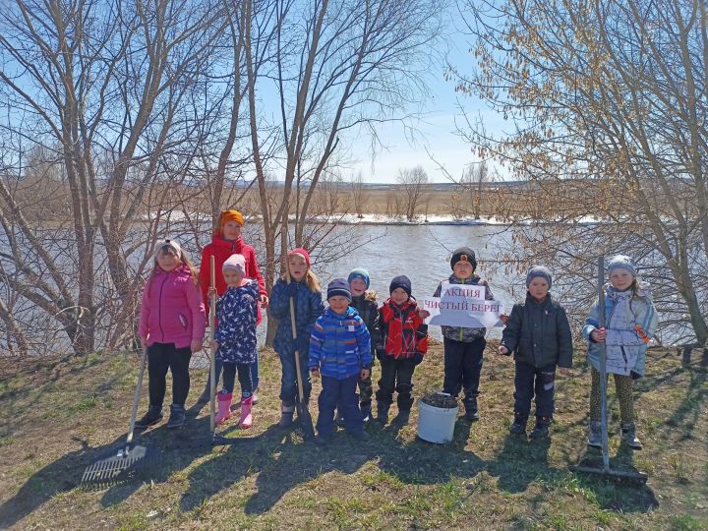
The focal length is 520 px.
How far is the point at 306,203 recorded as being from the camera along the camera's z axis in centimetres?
906

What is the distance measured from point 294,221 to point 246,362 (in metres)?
5.49

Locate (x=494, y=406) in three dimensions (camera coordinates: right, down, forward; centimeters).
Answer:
(140, 141, 518)

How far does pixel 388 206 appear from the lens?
30.1m

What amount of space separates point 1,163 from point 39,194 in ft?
2.59

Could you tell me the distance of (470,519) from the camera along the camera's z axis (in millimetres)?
3344

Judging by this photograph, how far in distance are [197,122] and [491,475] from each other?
20.1 ft

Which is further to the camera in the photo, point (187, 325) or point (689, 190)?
point (689, 190)

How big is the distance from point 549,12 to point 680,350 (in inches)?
189

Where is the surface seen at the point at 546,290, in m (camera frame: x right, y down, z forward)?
(1.64, 0.21, 4.43)

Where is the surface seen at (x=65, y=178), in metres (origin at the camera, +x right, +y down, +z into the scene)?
(-4.34, -1.31, 7.79)

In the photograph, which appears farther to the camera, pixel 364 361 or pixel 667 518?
pixel 364 361

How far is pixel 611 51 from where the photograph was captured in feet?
21.3

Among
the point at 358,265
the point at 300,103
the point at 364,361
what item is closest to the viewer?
the point at 364,361

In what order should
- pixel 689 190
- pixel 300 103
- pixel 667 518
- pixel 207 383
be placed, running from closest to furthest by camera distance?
pixel 667 518
pixel 207 383
pixel 689 190
pixel 300 103

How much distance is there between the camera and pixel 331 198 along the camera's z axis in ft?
30.7

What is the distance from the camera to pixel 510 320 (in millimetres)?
4531

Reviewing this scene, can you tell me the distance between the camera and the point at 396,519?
336 cm

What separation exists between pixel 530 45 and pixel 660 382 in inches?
173

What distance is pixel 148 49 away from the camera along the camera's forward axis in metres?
8.15

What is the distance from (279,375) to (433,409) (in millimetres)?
2535

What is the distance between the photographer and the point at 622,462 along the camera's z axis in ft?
13.3

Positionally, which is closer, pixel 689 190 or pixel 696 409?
pixel 696 409
